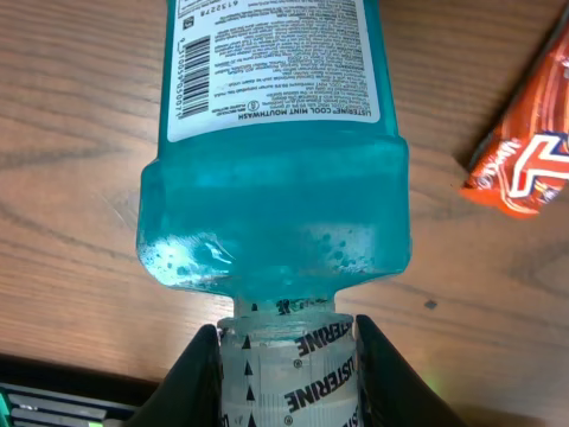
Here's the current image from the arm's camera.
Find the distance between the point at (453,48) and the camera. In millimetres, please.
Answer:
approx. 166 mm
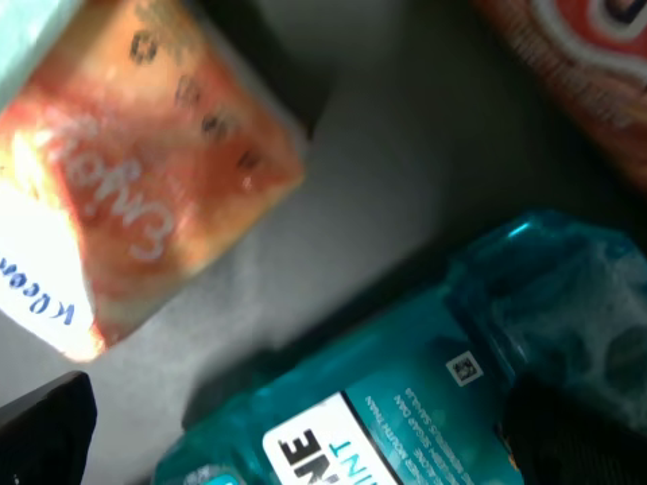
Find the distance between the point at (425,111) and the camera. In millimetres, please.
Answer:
approx. 103 mm
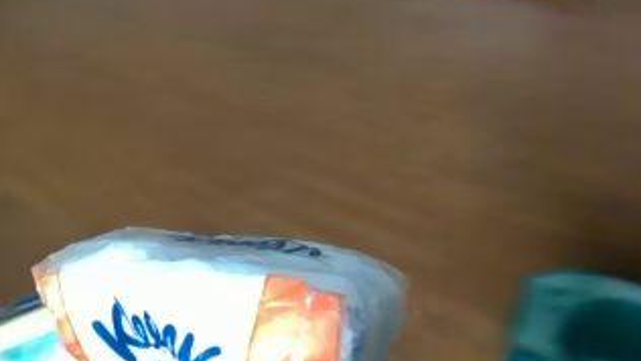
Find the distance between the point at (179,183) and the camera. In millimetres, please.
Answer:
approx. 348 mm
